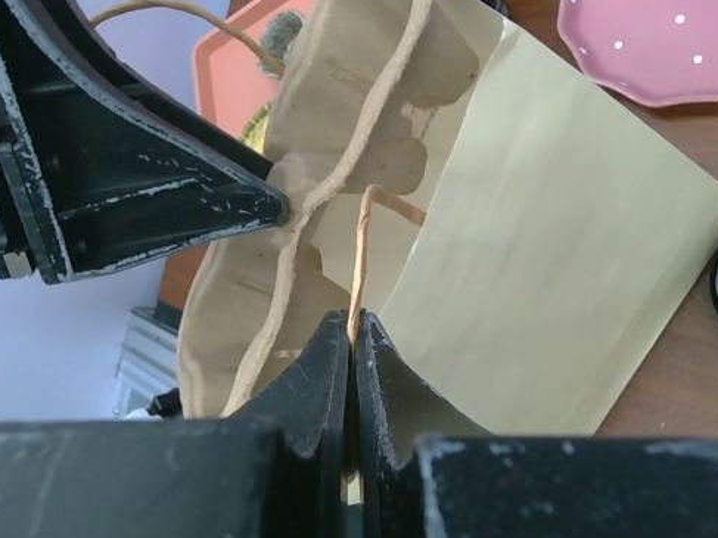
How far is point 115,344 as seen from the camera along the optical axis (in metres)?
0.772

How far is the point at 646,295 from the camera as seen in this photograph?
353mm

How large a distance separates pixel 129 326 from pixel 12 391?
0.509ft

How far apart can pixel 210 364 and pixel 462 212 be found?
0.142 meters

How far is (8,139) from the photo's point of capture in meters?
0.177

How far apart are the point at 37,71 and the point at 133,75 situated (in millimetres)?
52

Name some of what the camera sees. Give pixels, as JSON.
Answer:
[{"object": "bag", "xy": [555, 217]}, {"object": "handle", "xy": [361, 245]}]

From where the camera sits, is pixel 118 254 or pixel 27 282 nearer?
pixel 118 254

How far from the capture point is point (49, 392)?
71.6 centimetres

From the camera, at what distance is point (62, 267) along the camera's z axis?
19.2 centimetres

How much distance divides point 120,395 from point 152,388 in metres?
0.074

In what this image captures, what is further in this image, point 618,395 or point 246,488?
point 618,395

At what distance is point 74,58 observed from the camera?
0.579 ft

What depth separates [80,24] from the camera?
20.6 cm

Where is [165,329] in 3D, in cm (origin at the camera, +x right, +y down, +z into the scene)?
(-24.6, 7.7, 74.1)

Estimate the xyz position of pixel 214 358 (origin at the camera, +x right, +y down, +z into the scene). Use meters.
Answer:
(-0.070, 0.043, 0.281)

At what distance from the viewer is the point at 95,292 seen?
73.0 centimetres

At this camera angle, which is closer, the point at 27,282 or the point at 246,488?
the point at 246,488
